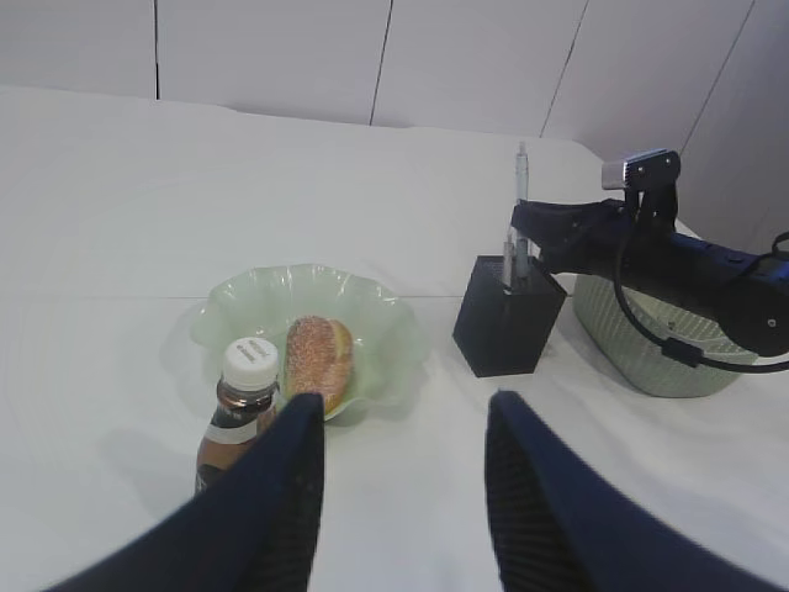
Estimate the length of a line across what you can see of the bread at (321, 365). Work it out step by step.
True size: about 5.8 cm
Edge pixels: (286, 365), (351, 365)
Size in pixels = 351 - 286 = 65 px
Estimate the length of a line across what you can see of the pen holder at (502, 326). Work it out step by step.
True size: about 9.5 cm
Edge pixels: (463, 303), (549, 332)
Size in pixels = sqrt((549 - 463)^2 + (332 - 303)^2) = 91 px
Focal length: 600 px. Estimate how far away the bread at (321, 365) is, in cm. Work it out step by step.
Depth = focal length * true size / size in pixels = 600 * 5.8 / 65 = 53.5 cm
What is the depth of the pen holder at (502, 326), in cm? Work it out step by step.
Depth = focal length * true size / size in pixels = 600 * 9.5 / 91 = 62.6 cm
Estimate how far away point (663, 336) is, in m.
0.616
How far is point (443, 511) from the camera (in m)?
0.492
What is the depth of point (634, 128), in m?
1.436
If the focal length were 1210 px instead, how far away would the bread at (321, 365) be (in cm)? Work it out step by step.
Depth = focal length * true size / size in pixels = 1210 * 5.8 / 65 = 108.0 cm
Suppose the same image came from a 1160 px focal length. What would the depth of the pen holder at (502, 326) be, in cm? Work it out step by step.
Depth = focal length * true size / size in pixels = 1160 * 9.5 / 91 = 121.1 cm
